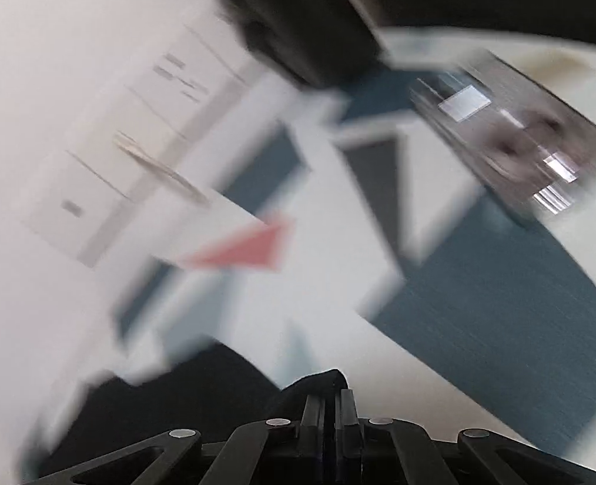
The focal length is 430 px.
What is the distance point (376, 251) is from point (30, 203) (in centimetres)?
34.7

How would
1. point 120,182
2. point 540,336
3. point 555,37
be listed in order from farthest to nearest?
point 120,182 > point 555,37 > point 540,336

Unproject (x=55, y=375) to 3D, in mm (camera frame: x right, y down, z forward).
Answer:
(-294, 150, 458)

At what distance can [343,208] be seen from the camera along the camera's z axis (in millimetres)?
320

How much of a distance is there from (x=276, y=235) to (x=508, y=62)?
9.29 inches

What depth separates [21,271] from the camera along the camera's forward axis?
405 millimetres

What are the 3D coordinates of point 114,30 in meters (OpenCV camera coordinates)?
(-0.183, -0.215, 0.380)

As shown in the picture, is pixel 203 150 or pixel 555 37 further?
pixel 203 150

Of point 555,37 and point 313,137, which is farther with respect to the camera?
point 313,137

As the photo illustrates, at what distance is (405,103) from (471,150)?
4.39 inches

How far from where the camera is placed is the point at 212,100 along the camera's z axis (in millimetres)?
450

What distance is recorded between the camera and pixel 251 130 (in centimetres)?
48.2

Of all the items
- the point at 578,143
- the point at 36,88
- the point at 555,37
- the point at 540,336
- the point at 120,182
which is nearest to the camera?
the point at 540,336

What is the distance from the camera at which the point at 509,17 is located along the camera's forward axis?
0.328m

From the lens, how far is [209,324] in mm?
344

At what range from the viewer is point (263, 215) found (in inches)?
15.17

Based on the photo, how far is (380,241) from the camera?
279 mm

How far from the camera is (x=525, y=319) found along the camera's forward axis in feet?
0.616

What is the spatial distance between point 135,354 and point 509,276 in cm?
33.6

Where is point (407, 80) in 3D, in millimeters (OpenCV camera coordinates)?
(96, -148, 374)

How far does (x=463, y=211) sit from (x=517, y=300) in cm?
7.2

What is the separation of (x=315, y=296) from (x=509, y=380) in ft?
0.459

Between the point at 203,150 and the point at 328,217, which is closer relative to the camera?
the point at 328,217
